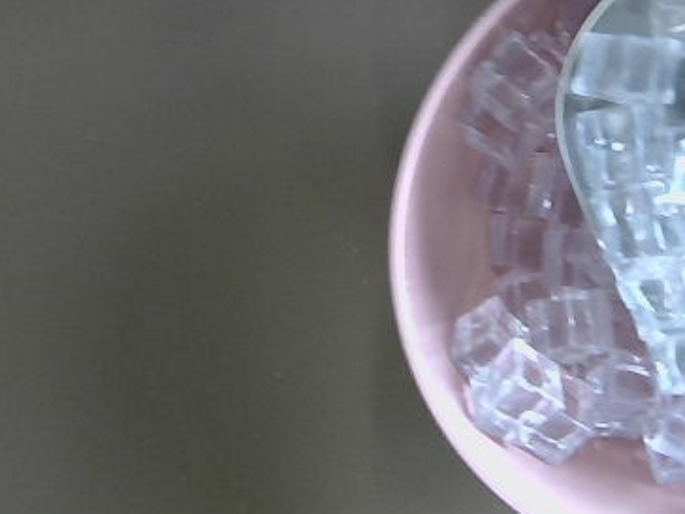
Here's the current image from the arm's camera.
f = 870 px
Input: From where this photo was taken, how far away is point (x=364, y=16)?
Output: ~13.4 in
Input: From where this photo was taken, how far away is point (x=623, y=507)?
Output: ~11.2 in
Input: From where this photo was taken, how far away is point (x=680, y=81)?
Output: ~10.0 in
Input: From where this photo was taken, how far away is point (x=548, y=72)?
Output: ~10.9 in
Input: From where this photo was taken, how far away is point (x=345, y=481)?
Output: ~13.9 in
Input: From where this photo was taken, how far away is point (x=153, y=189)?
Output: ~13.7 in
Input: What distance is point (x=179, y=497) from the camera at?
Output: ~14.0 in
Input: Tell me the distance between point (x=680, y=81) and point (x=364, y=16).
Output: ~5.3 in
